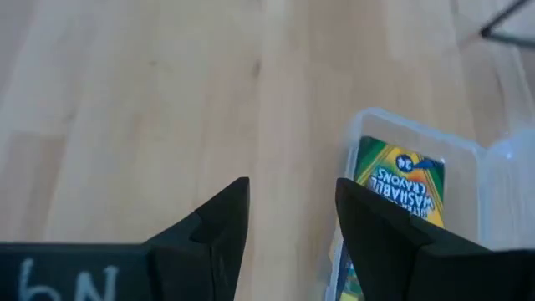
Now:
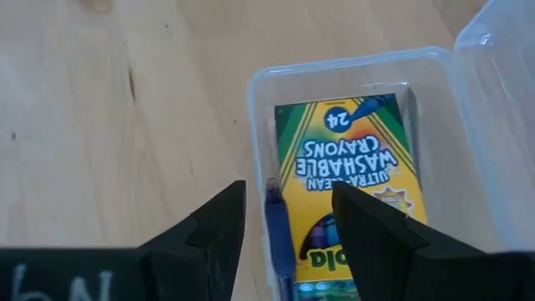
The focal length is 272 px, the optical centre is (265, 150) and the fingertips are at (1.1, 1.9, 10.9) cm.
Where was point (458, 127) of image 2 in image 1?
[475, 203]
